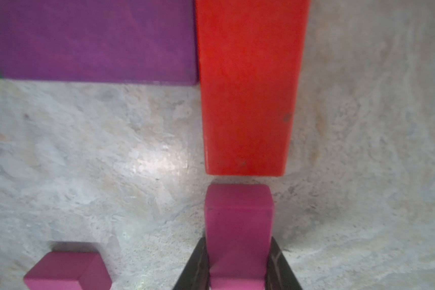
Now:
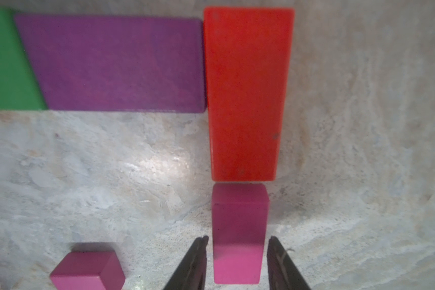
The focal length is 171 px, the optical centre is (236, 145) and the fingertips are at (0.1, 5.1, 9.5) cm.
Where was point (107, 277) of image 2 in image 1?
[88, 282]
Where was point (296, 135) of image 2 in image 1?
[311, 122]
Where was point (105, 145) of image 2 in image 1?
[82, 129]
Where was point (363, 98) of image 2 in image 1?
[399, 75]
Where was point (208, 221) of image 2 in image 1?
[203, 222]
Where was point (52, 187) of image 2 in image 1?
[25, 178]
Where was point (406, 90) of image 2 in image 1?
out of view
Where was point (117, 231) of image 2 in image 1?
[100, 230]
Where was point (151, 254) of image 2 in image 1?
[140, 257]
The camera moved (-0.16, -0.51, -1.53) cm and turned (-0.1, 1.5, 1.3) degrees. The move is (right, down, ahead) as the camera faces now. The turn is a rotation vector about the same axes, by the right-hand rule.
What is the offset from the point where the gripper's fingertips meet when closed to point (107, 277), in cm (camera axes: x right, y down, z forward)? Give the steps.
Same point in image 1: (88, 282)
Lens distortion: small
Corrected for the turn = (88, 282) rotated by (0.1, -1.5, -1.3) degrees = (83, 288)
Parallax in x = 83 - 107 = -24 px
Pixels from centre = 83 - 236 = -153 px
Depth = (focal length · move right - pixels from centre · move ahead) / parallax = (171 · (-0.16) - (-153) · (-1.53)) / (-24) = (-27.36 - 234.09) / (-24) = -261.45 / (-24) = 10.9 cm
Right of the camera ≈ -8.3 cm
Down from the camera ≈ 7.9 cm
From the fingertips = (right, down, depth) - fingertips = (-8.3, 7.9, 10.9) - (0.1, 5.1, 9.5) = (-8.4, 2.8, 1.4) cm
Between the fingers? no
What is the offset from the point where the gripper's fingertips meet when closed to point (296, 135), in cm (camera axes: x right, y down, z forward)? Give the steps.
Same point in image 1: (311, 122)
Lens distortion: small
Corrected for the turn = (311, 122) rotated by (0.1, -1.5, -1.3) degrees = (305, 120)
Parallax in y = 120 - 135 = -15 px
Pixels from centre = 120 - 145 = -25 px
Depth = (focal length · move down - pixels from centre · move ahead) / parallax = (171 · (-0.51) - (-25) · (-1.53)) / (-15) = (-87.21 - 38.25) / (-15) = -125.46 / (-15) = 8.4 cm
Right of the camera = (x - centre x) · depth / focal length = (296 - 236) · 8.4 / 171 = 2.9 cm
Down from the camera = (y - centre y) · depth / focal length = (135 - 145) · 8.4 / 171 = -0.5 cm
From the fingertips = (right, down, depth) - fingertips = (2.9, -0.5, 8.4) - (0.1, 5.1, 9.5) = (2.8, -5.6, -1.1) cm
Between the fingers? no
